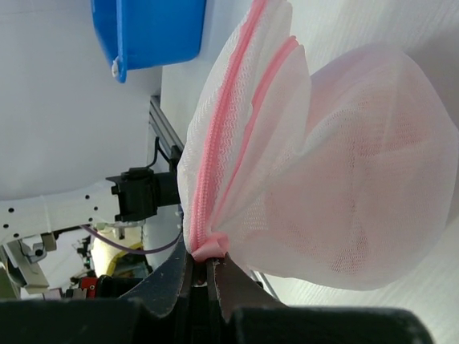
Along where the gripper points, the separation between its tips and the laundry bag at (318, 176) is 2.6 cm.
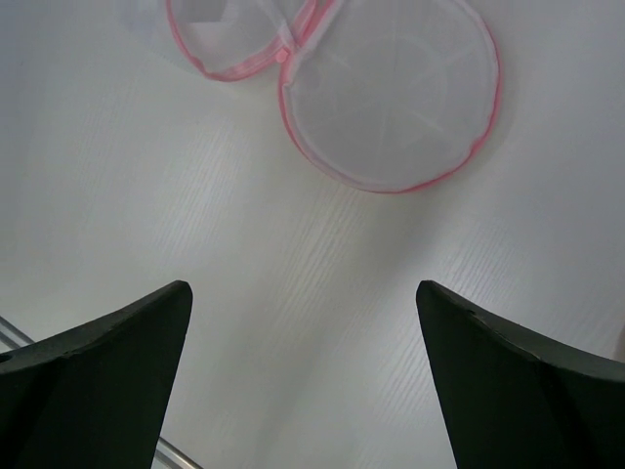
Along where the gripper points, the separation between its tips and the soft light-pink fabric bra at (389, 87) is 19.9 cm.
